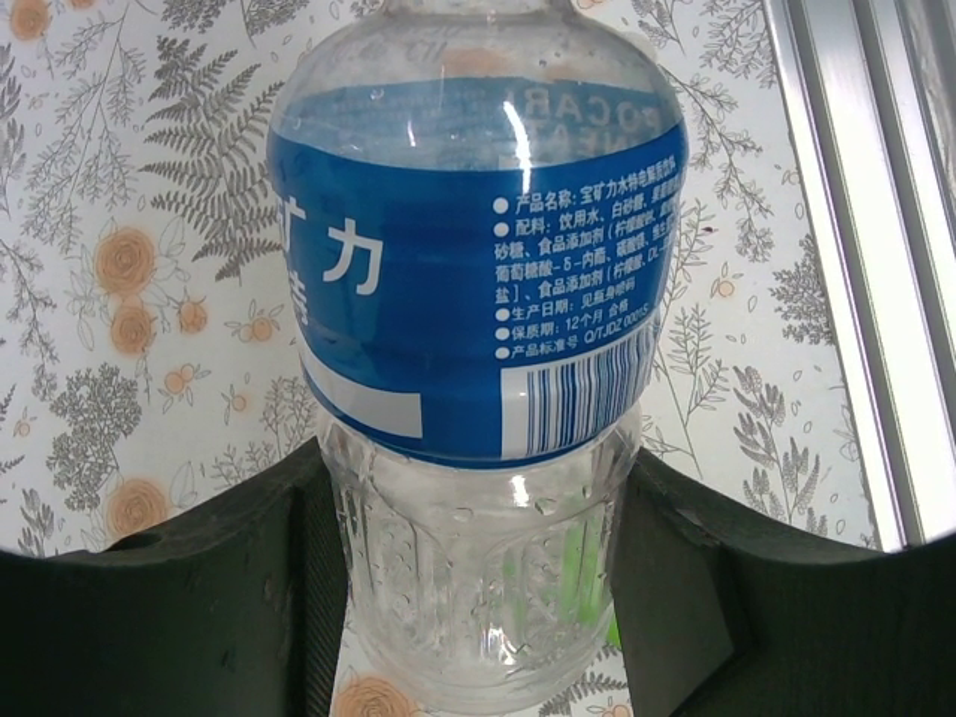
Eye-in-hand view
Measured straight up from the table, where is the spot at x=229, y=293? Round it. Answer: 0.00 meters
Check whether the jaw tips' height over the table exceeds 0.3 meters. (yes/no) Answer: no
